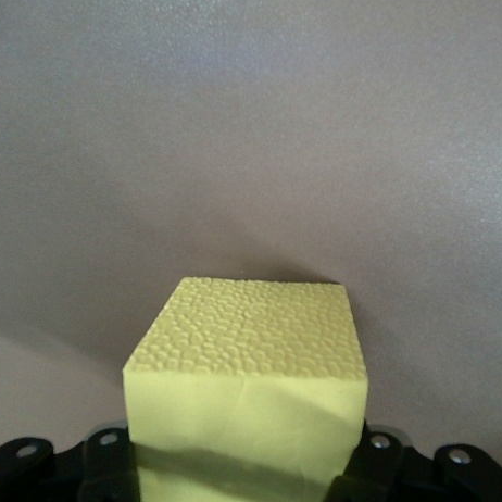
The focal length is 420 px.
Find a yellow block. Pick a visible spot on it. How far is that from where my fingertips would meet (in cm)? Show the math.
Where the fingertips would meet: pixel (256, 413), depth ≈ 16.4 cm
Yellow block: pixel (247, 374), depth ≈ 10.3 cm
Forward = object depth - fingertip depth = 10.3 - 16.4 = -6.1 cm
Right of the fingertips ≈ 0.2 cm
Down from the fingertips ≈ -3.3 cm
Distance = sqrt(forward^2 + right^2 + down^2) = sqrt((-6.1)^2 + 0.2^2 + (-3.3)^2) = 6.9 cm
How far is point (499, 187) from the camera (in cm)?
13.9
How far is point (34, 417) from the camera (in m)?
0.188
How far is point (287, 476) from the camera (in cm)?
11.0
